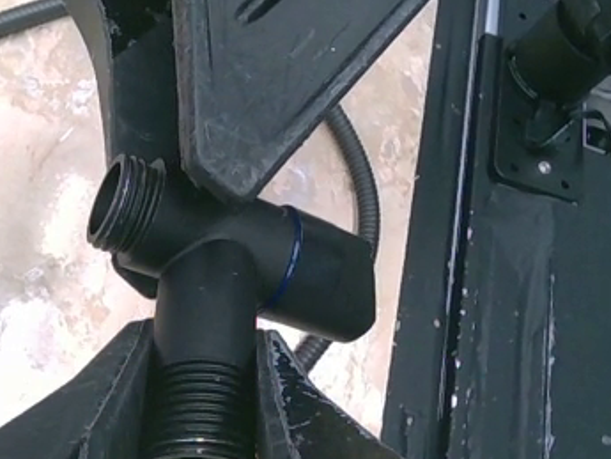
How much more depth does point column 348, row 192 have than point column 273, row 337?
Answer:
12.7 inches
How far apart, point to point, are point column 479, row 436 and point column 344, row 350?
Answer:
3.7 inches
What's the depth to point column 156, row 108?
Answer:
6.6 inches
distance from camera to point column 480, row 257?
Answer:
18.4 inches
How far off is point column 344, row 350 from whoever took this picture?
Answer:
16.3 inches
